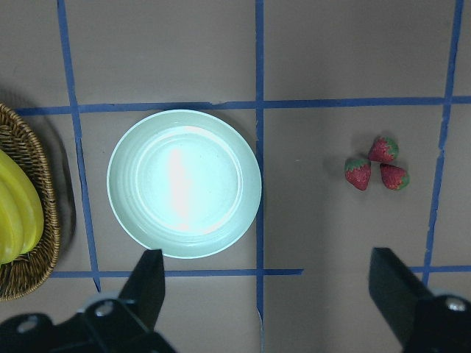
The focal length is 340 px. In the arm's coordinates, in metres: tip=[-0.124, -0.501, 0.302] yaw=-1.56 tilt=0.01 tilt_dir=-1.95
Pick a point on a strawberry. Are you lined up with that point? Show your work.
Strawberry: pixel (357, 168)
Spot straight below the gripper: (253, 159)
Offset right in the picture: about 0.130 m
Offset up in the picture: about -0.014 m
Picture right, in the arm's axes = (cos(yaw), sin(yaw)) = (cos(-1.56), sin(-1.56)) = (0.011, -1.000)
Picture up, in the arm's axes = (-sin(yaw), cos(yaw)) = (1.000, 0.011)
Move = offset right * picture right + offset up * picture up = 0.130 * (0.011, -1.000) + (-0.014) * (1.000, 0.011) = (-0.013, -0.130) m
Goal = tip + move = (-0.124, -0.501) + (-0.013, -0.130) = (-0.137, -0.631) m
Length of the move = sqrt((-0.013)^2 + (-0.130)^2) = 0.131 m
Lined up (within 0.02 m)? 0.131 >= 0.02, so no
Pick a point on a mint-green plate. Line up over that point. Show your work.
Mint-green plate: pixel (184, 183)
Spot straight below the gripper: (253, 159)
Offset right in the picture: about -0.092 m
Offset up in the picture: about -0.034 m
Picture right, in the arm's axes = (cos(yaw), sin(yaw)) = (cos(-1.56), sin(-1.56)) = (0.011, -1.000)
Picture up, in the arm's axes = (-sin(yaw), cos(yaw)) = (1.000, 0.011)
Move = offset right * picture right + offset up * picture up = -0.092 * (0.011, -1.000) + (-0.034) * (1.000, 0.011) = (-0.035, 0.092) m
Goal = tip + move = (-0.124, -0.501) + (-0.035, 0.092) = (-0.159, -0.409) m
Length of the move = sqrt((-0.035)^2 + 0.092^2) = 0.098 m
Lined up before moving (within 0.02 m)? 0.098 >= 0.02, so no
